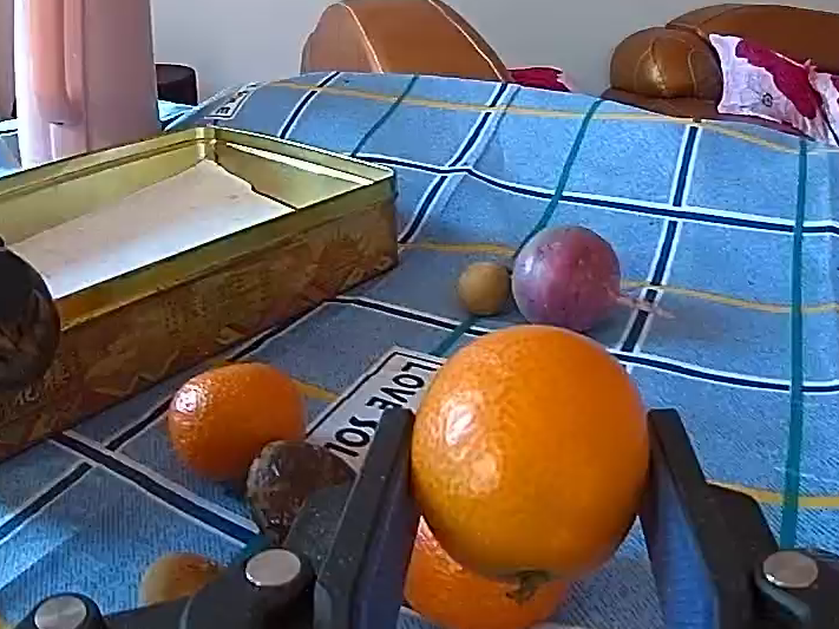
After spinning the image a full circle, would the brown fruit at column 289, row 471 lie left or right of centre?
Left
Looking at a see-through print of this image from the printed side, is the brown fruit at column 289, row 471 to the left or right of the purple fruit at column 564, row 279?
Left
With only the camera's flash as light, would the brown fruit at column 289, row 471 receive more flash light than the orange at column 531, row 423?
No
